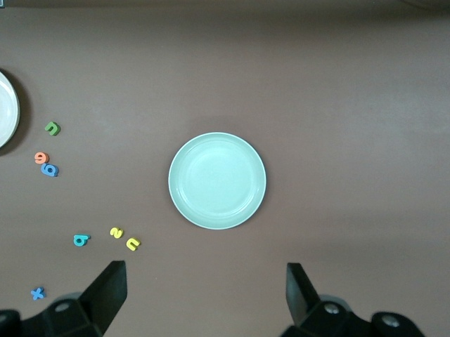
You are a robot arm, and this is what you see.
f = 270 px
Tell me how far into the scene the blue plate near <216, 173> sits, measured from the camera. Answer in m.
0.573 metres
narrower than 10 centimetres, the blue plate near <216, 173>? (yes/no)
no
